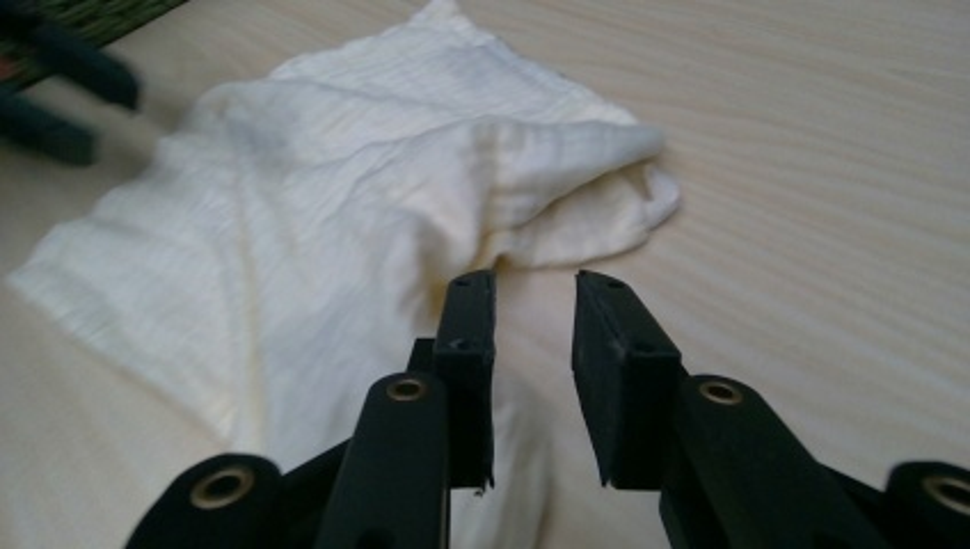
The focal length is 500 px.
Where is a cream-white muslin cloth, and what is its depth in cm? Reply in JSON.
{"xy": [300, 154], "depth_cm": 23.9}
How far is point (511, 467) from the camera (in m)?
0.15
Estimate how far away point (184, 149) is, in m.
0.25
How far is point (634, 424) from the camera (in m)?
0.07
